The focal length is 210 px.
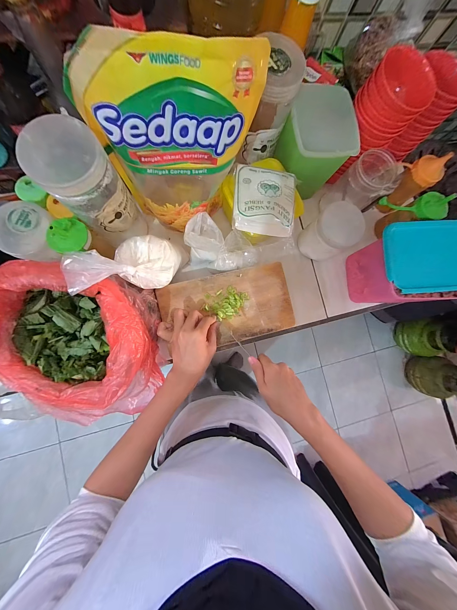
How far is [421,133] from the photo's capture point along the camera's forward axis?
1.376 feet

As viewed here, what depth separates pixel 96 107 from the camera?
228 mm

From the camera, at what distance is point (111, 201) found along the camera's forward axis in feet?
1.003

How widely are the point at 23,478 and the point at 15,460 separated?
106mm

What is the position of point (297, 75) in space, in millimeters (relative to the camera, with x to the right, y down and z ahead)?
(96, -322, 298)

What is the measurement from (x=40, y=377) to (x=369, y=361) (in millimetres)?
1681

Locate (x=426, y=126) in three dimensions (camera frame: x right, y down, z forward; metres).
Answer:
(0.379, -0.342, 0.408)

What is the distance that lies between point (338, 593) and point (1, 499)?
1.774 meters

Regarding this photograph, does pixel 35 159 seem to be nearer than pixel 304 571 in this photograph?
No

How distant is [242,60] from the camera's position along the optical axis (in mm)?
213

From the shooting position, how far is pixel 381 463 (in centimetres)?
136.7

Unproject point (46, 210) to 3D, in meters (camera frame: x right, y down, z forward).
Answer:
(-0.304, -0.158, 0.355)

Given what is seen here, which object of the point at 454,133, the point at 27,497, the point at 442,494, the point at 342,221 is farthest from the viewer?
the point at 442,494

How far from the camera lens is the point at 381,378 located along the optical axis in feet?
4.721

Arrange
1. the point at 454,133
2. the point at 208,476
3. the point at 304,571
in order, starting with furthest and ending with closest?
1. the point at 454,133
2. the point at 208,476
3. the point at 304,571

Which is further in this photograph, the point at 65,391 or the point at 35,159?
the point at 65,391

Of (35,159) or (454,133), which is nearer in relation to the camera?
(35,159)

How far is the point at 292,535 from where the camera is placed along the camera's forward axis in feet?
0.628

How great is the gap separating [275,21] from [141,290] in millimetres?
450

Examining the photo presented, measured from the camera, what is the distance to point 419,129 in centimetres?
41.6

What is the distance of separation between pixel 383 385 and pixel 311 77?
166.5 centimetres

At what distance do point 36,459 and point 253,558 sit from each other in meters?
1.589

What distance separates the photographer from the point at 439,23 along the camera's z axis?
0.433 meters
